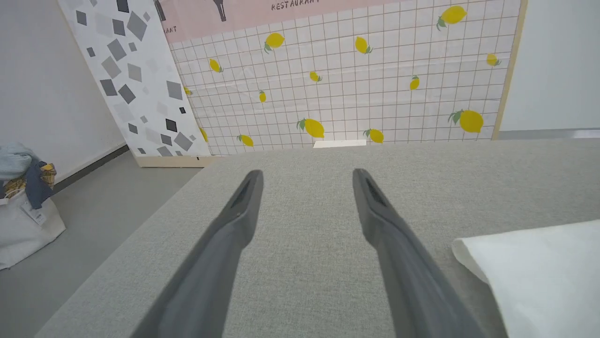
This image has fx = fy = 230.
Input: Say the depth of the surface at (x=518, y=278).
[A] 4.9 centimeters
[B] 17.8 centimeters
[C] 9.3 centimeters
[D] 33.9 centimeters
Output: B
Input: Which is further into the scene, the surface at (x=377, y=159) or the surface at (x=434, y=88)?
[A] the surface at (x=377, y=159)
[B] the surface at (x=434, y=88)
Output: B
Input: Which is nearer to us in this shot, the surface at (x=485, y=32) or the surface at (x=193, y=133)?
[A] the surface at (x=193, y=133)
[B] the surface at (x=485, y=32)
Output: B
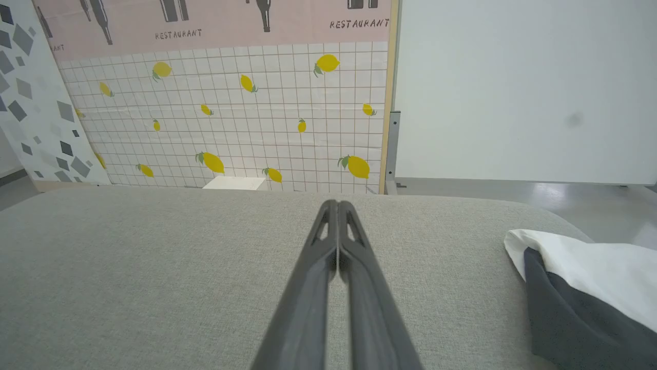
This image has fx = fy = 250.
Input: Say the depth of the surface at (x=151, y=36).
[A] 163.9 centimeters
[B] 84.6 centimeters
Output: B
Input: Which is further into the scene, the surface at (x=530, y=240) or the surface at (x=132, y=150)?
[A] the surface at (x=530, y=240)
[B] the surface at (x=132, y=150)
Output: B
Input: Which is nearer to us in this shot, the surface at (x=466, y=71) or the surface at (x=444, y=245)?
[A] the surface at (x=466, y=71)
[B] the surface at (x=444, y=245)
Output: B
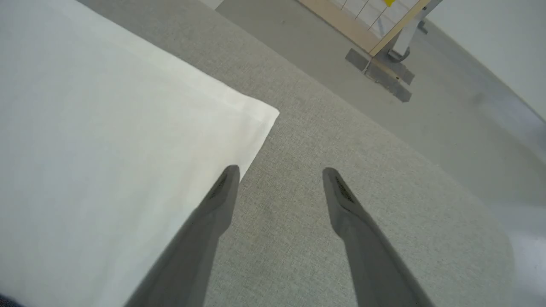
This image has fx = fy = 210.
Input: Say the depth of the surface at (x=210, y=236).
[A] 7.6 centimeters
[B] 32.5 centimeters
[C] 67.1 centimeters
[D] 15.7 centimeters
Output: A
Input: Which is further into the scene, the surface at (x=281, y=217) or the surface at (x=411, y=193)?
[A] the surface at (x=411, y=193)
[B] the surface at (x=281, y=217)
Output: A
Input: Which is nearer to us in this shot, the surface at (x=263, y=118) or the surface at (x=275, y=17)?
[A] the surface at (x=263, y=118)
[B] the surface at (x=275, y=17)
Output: A
